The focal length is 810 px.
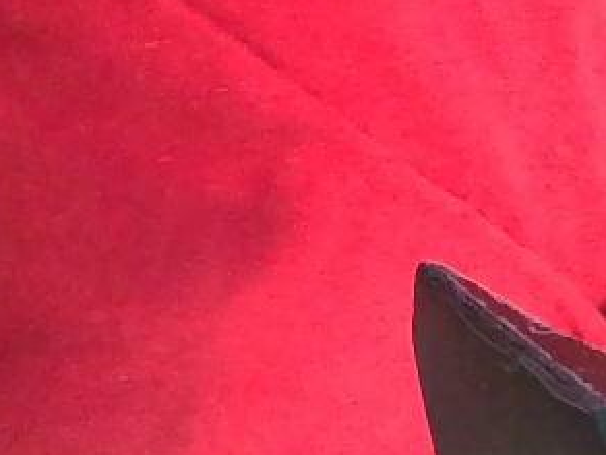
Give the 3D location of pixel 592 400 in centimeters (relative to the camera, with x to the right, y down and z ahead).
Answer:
(3.0, 1.8, 8.9)

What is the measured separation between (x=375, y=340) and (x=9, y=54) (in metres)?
0.15

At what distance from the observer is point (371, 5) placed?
20.8 centimetres

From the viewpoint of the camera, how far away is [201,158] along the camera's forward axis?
18.8 centimetres

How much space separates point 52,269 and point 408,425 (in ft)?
0.52

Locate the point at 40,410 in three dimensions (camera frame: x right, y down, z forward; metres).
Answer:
(-0.060, 0.042, 0.183)

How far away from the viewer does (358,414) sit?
0.874 feet

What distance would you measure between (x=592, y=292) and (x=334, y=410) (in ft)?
0.48

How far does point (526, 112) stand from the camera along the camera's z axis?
0.892 ft

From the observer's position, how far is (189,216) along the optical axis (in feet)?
0.63

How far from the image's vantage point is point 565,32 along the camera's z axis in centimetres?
27.0

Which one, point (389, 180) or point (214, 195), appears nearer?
point (214, 195)

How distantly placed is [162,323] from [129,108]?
5.7cm

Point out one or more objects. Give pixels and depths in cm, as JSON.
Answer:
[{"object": "dark red t-shirt", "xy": [211, 94], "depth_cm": 18.4}]

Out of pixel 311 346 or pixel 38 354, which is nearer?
pixel 38 354

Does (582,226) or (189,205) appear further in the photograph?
(582,226)

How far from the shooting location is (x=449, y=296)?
0.428 ft

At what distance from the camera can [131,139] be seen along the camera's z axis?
0.570ft
